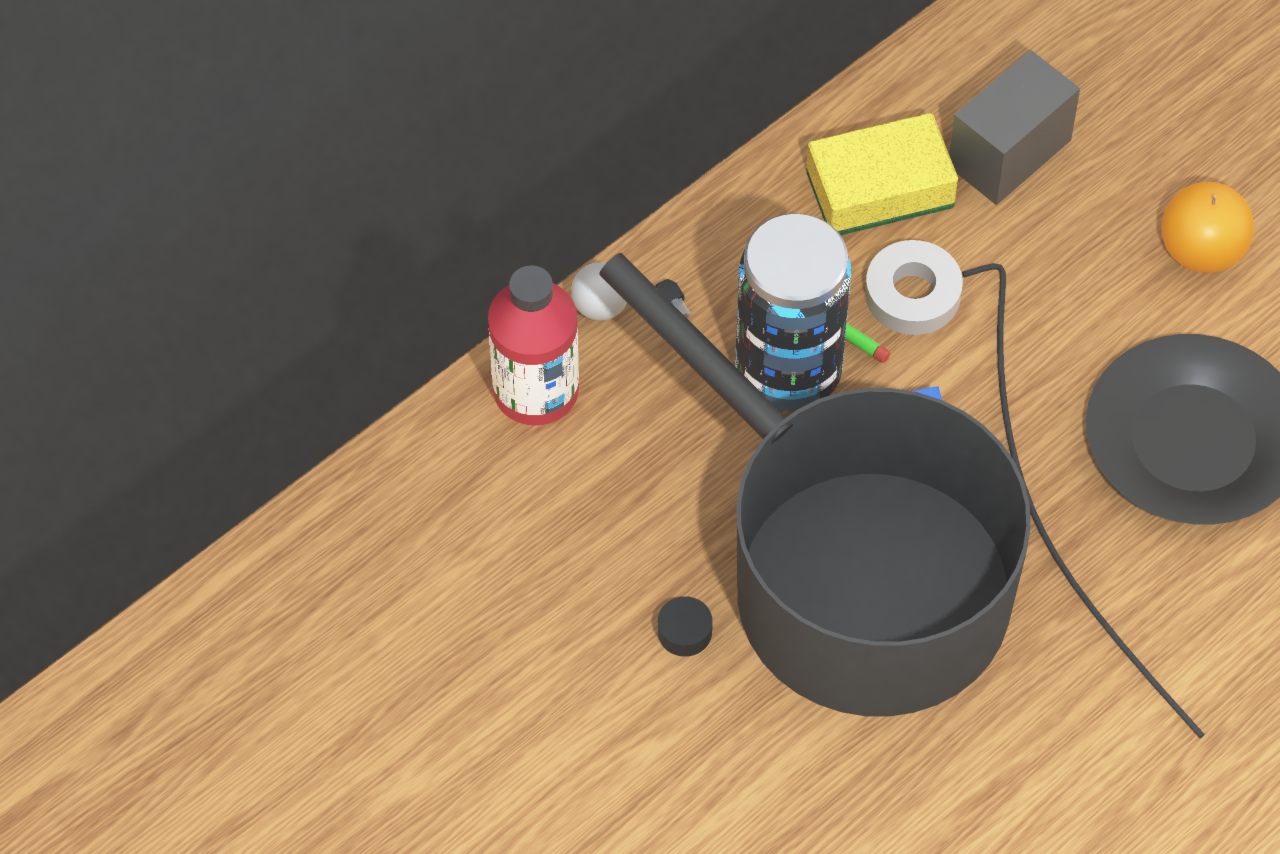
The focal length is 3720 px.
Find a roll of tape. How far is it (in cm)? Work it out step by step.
Location: (918, 265)
Edges: (865, 287), (961, 287)
Span in the image = 961 - 865 = 96 px
Real span: about 7.0 cm
Distance from the camera = focal length * real span / span in the image = 3720 * 7.0 / 96 = 271.2 cm
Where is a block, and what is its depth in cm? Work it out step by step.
Location: (1013, 127)
Edges: (958, 174), (1067, 79)
Span in the image = sqrt((1067 - 958)^2 + (174 - 79)^2) = 145 px
Real span: about 10.8 cm
Distance from the camera = focal length * real span / span in the image = 3720 * 10.8 / 145 = 277.1 cm
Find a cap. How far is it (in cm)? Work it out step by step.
Location: (684, 626)
Edges: (682, 655), (686, 596)
Span in the image = sqrt((686 - 682)^2 + (655 - 596)^2) = 59 px
Real span: about 4.3 cm
Distance from the camera = focal length * real span / span in the image = 3720 * 4.3 / 59 = 271.1 cm
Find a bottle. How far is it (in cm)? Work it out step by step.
Location: (534, 348)
Edges: (490, 348), (577, 343)
Span in the image = sqrt((577 - 490)^2 + (348 - 343)^2) = 87 px
Real span: about 6.1 cm
Distance from the camera = focal length * real span / span in the image = 3720 * 6.1 / 87 = 260.8 cm
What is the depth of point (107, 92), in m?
2.695
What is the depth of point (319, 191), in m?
3.011
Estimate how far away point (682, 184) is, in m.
3.482
